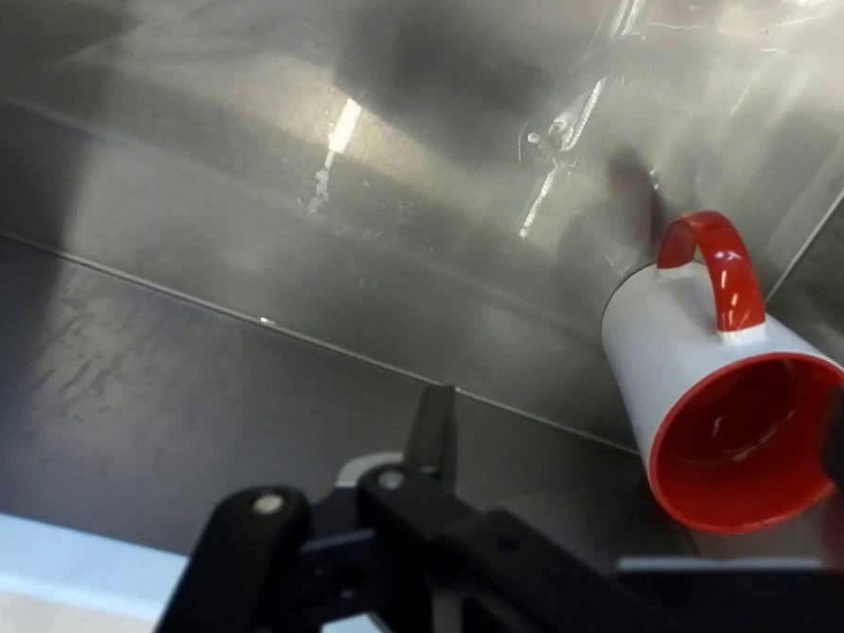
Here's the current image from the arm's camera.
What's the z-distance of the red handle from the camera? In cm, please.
27.8 cm

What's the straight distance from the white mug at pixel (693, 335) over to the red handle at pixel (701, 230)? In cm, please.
4.3 cm

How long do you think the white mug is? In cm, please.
13.4 cm

